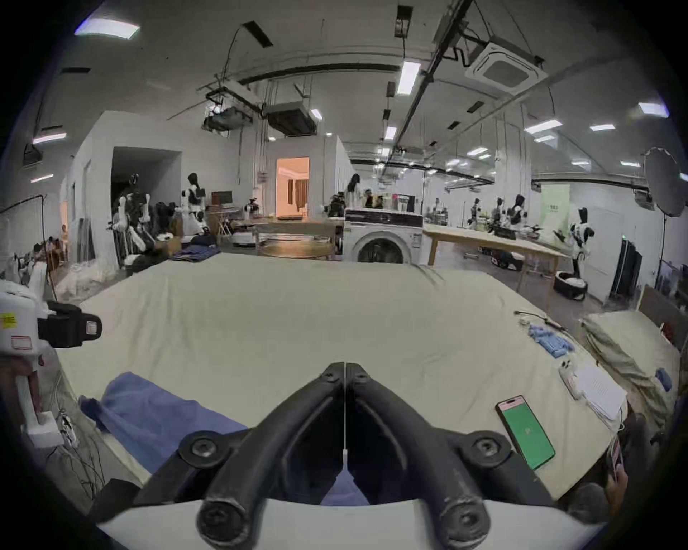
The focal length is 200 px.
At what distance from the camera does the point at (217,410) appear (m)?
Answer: 0.247m
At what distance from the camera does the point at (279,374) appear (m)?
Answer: 0.353m
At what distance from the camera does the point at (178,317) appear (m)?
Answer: 0.468m
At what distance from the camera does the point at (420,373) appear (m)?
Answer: 0.367m
